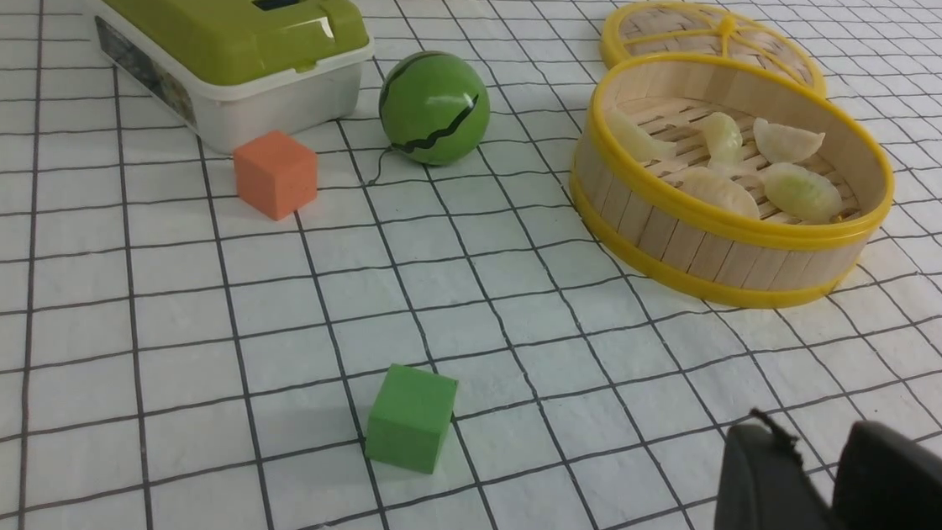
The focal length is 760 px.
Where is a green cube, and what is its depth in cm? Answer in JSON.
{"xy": [414, 400], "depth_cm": 36.1}
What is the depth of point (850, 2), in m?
1.046
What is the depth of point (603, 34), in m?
0.741
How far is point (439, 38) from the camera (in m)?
0.720
